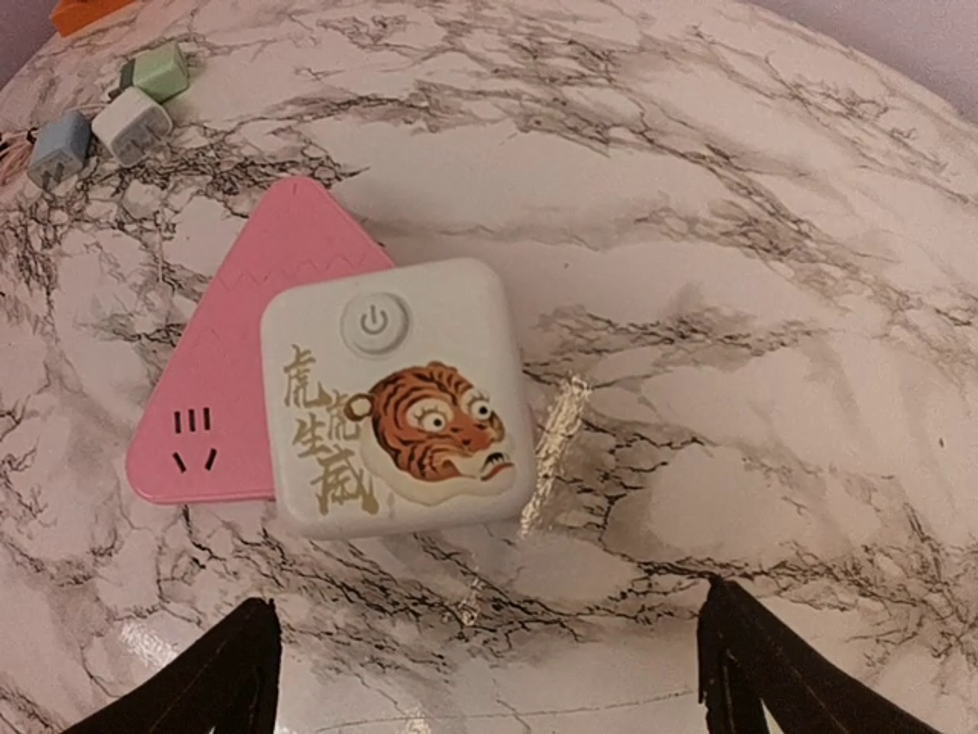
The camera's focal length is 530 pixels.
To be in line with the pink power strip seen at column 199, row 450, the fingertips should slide 9.7 cm left.
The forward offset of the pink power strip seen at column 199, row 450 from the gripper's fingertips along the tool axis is 7.3 cm.
